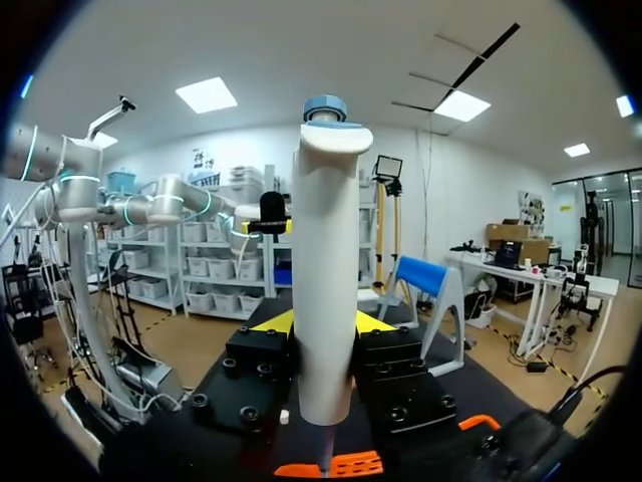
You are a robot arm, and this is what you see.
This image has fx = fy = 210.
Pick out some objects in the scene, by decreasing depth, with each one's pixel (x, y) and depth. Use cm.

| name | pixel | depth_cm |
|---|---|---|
| white storage bin | [198, 266] | 220.4 |
| white storage bin | [214, 233] | 219.0 |
| white storage bin | [249, 303] | 218.5 |
| white storage bin | [225, 302] | 217.4 |
| white storage bin | [151, 288] | 217.1 |
| white storage bin | [220, 269] | 215.1 |
| white storage bin | [248, 269] | 215.0 |
| white storage bin | [193, 232] | 214.2 |
| white storage bin | [200, 300] | 209.8 |
| white storage bin | [155, 234] | 209.2 |

